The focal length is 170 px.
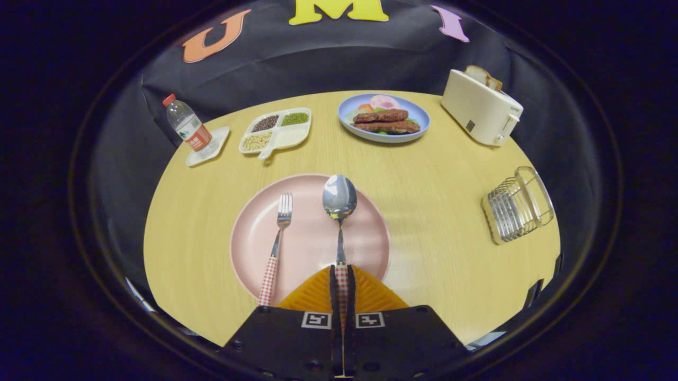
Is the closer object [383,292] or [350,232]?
[383,292]

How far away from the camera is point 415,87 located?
0.507 m

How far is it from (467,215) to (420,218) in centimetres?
9.1

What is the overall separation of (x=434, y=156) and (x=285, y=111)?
374 mm

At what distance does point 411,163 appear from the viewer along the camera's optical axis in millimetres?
288

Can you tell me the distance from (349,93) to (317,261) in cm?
52.4

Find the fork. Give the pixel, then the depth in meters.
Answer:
[278,238], 0.206 meters

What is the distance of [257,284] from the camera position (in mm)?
167

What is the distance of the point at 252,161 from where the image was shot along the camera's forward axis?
31.0 centimetres

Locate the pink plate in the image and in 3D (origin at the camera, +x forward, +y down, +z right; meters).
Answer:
(254, 233), at (0.213, 0.064, -0.127)

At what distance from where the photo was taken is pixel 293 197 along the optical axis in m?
0.246

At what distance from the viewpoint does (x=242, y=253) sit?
19.0 cm

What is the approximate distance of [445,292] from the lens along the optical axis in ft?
0.524

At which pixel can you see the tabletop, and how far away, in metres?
(434, 190), 0.252 metres

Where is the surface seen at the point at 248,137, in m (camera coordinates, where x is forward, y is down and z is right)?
(0.327, -0.150, -0.218)

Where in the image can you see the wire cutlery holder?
[516,206]

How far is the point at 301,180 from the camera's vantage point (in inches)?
9.60

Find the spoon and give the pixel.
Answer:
(339,211)

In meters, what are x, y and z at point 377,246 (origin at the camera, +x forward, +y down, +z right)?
(0.197, 0.074, 0.041)

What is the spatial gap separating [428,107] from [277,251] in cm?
54.3

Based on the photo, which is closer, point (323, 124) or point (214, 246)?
point (214, 246)

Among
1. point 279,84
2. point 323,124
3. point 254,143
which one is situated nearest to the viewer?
point 254,143
